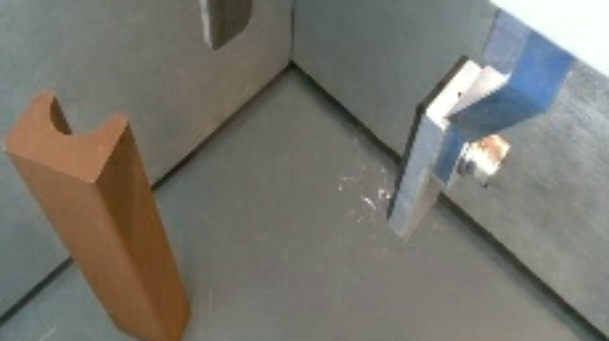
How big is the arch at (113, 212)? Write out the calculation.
Physical size ~ 15.2 cm
Edge pixels: (40, 95), (185, 326)
Size in pixels = sqrt((185 - 40)**2 + (326 - 95)**2) = 273 px
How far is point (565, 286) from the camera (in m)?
0.292
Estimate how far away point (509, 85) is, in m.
0.090
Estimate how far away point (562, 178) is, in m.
0.289
